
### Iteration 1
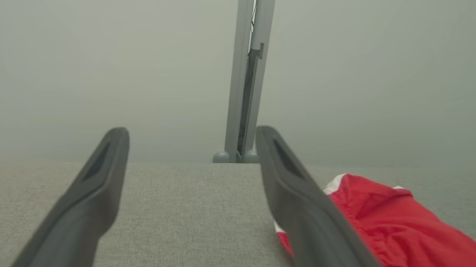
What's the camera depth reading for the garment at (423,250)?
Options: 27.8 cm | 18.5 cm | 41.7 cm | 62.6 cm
27.8 cm

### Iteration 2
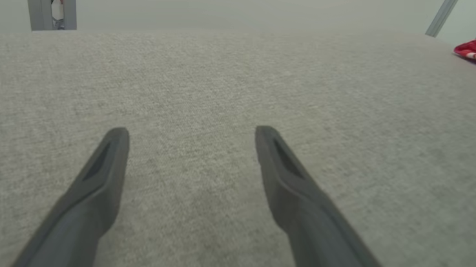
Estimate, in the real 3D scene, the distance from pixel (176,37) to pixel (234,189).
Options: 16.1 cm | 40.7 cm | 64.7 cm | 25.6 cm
16.1 cm
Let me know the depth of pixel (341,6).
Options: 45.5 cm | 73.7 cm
73.7 cm
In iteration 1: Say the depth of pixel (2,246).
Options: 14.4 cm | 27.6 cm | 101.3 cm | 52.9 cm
27.6 cm
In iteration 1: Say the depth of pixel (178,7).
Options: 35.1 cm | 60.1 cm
60.1 cm
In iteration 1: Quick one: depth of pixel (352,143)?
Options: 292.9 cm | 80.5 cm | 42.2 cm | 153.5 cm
80.5 cm
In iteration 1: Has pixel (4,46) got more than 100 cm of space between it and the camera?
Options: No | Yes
No
